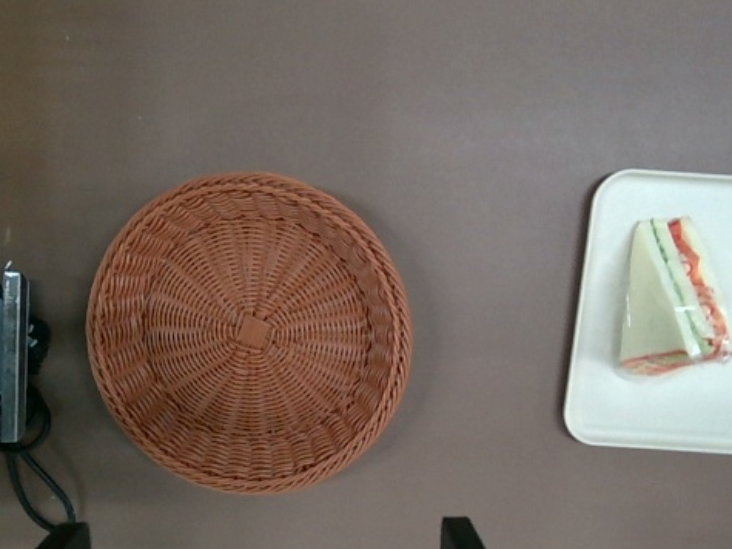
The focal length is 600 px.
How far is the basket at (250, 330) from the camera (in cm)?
54.2
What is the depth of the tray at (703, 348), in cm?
58.0
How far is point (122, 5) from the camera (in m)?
0.539
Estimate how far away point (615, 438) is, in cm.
59.4
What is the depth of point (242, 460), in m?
0.585
